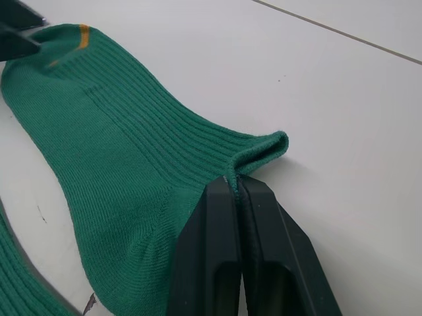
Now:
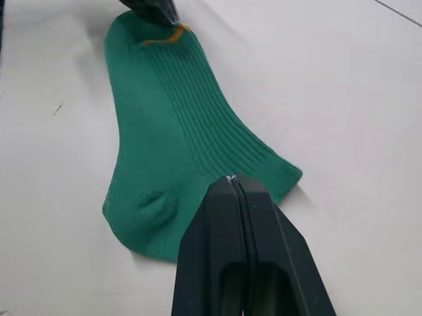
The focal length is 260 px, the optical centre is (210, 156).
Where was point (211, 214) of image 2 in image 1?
on the gripper
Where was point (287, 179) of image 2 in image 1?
moved
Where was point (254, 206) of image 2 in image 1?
on the gripper
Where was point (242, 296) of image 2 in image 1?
on the gripper
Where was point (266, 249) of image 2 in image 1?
on the gripper
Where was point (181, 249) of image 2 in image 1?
on the gripper
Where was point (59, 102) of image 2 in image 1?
out of view
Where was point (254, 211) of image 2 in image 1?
on the gripper
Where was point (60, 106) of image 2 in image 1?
out of view
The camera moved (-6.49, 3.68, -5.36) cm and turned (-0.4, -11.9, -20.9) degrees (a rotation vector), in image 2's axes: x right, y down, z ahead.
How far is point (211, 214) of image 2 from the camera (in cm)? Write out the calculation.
In image 1: it moves with the camera, so can't triangulate
Depth: about 6.6 cm
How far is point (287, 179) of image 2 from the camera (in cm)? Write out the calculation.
In image 1: it moved, so can't triangulate
Depth: about 12.2 cm
